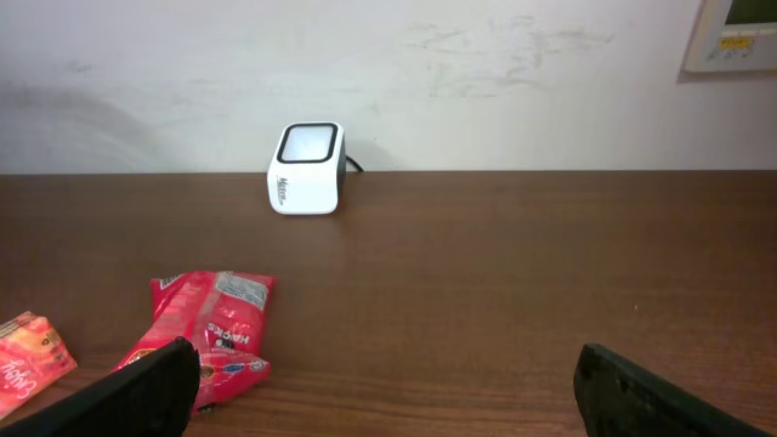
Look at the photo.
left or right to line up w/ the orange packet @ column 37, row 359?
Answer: Pretty sure it's left.
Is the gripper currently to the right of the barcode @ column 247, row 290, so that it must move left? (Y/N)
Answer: Y.
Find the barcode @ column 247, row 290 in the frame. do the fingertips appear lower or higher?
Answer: In the frame, the fingertips appear lower than the barcode @ column 247, row 290.
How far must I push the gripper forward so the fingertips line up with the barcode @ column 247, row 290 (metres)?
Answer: 0.207 metres ahead.
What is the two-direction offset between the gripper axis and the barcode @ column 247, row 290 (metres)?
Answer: It's 0.119 metres left and 0.126 metres down.
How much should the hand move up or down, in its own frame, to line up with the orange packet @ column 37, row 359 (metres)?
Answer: It's 0.141 metres down.
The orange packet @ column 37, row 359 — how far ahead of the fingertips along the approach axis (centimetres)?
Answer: 14.1 centimetres from the fingertips.
